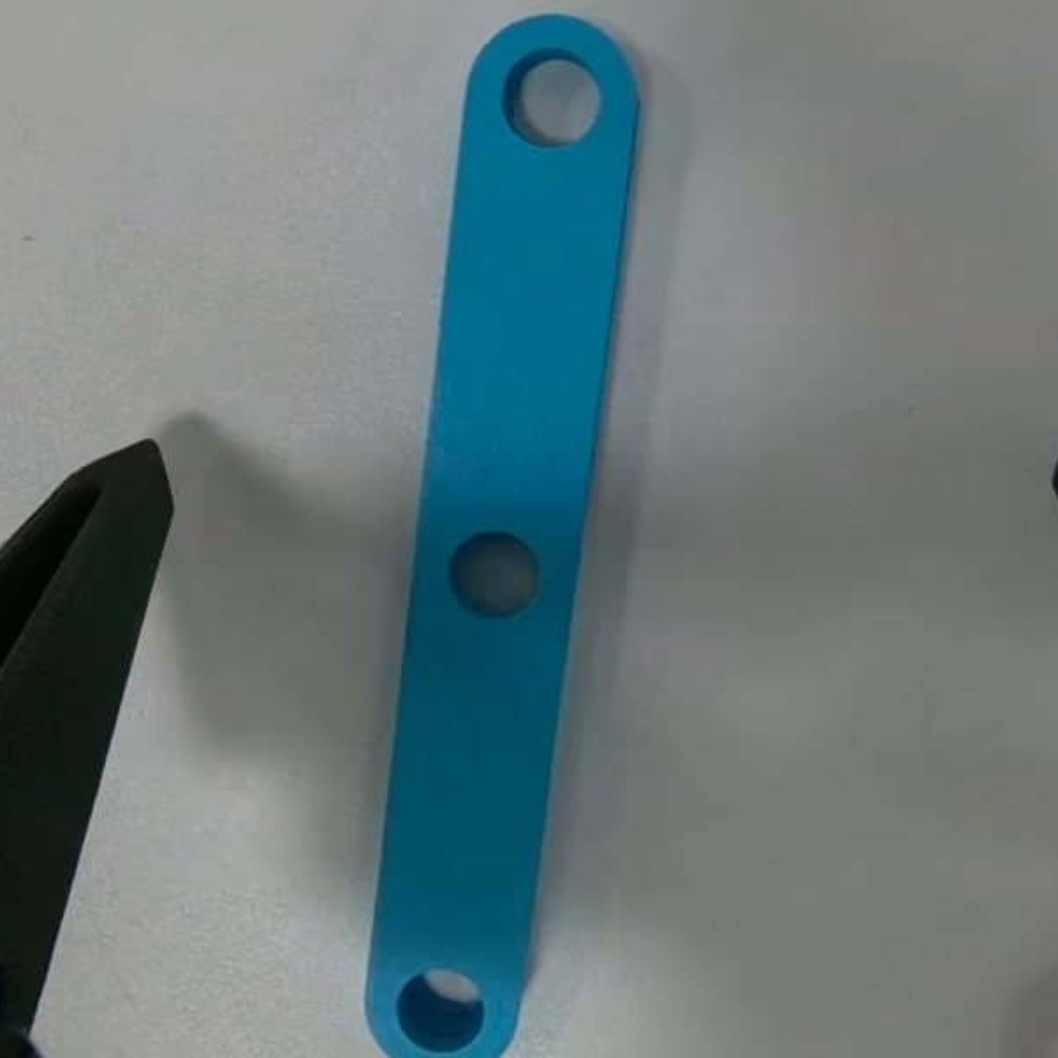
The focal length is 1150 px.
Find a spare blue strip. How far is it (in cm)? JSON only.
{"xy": [504, 544], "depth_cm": 13.0}
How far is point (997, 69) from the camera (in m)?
0.129
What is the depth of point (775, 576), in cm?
13.4
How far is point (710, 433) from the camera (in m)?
0.133
